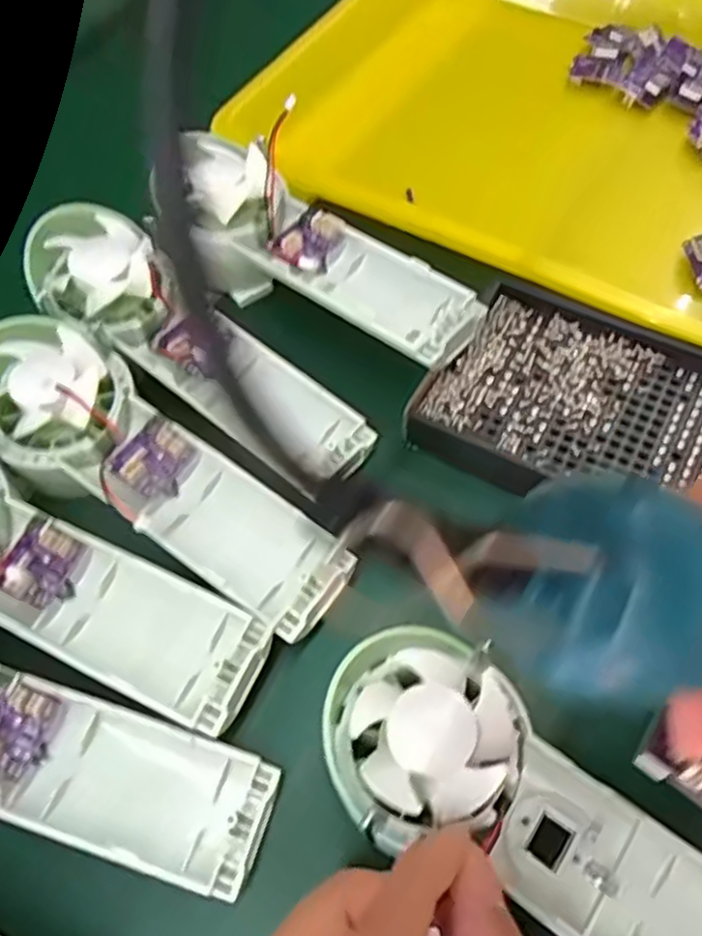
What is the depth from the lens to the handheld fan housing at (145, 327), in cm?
32.1
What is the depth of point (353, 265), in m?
0.319
